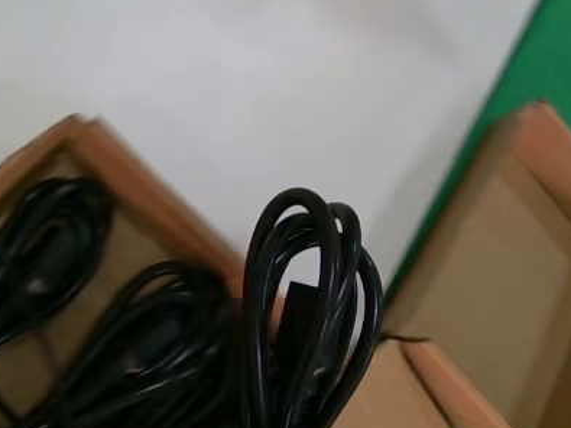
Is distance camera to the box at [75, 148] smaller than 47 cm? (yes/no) Yes
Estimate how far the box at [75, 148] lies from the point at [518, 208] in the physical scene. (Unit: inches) 14.8 in
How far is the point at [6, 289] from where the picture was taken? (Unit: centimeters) 24.7 cm
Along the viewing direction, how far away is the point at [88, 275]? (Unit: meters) 0.275 m
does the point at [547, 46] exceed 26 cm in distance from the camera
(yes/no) Yes
